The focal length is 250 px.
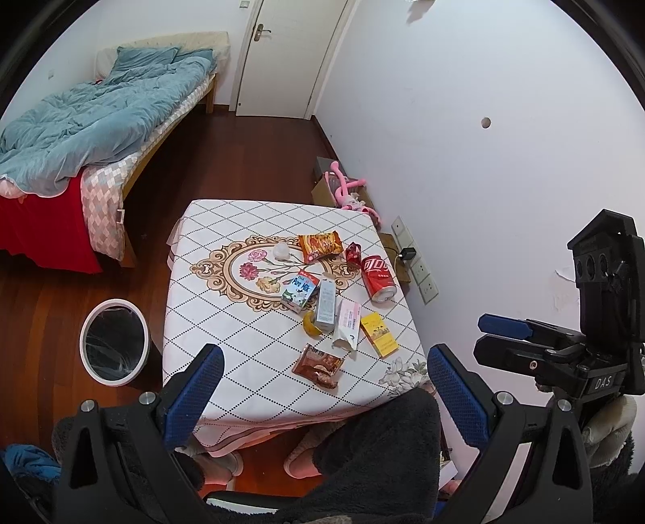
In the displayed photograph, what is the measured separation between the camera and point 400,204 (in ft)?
3.73

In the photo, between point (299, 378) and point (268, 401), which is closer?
point (268, 401)

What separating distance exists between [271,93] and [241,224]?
2238 millimetres

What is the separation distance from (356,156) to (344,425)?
1551 millimetres

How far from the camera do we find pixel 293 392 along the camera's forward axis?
0.41 meters

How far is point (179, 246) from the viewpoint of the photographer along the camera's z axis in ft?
1.69

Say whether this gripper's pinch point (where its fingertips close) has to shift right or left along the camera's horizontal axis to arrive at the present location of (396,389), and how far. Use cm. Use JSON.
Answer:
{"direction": "right", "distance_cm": 15.3}

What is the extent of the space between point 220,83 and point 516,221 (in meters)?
2.71

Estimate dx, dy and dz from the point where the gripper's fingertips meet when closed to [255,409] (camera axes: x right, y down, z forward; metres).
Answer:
(-0.121, 0.204, 0.244)

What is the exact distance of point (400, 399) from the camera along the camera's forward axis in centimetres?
45.0

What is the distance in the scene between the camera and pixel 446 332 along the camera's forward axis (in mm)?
862

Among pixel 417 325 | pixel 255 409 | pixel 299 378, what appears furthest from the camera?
pixel 417 325

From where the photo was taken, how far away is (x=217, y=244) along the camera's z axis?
55.6 cm

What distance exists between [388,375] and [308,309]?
0.23 meters

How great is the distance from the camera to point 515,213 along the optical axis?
0.59 meters

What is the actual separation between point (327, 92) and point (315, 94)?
0.25m

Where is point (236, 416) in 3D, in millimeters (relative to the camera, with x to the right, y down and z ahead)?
(-154, 248, 358)

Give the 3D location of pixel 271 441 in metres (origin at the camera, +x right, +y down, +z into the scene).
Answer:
(-0.179, 0.567, 0.679)

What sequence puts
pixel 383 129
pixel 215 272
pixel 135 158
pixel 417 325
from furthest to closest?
pixel 383 129 > pixel 417 325 > pixel 135 158 > pixel 215 272

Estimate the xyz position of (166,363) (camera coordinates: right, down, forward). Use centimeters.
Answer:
(-29.3, 16.6, 36.6)

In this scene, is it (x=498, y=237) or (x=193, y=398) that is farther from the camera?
(x=498, y=237)

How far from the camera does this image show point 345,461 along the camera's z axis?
459 mm

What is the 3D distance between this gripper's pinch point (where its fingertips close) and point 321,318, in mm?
362

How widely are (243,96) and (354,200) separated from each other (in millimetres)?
1844

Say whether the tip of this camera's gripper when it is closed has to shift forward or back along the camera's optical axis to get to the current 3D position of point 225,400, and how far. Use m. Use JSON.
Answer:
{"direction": "forward", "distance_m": 0.235}

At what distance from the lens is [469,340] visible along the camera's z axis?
75.9cm
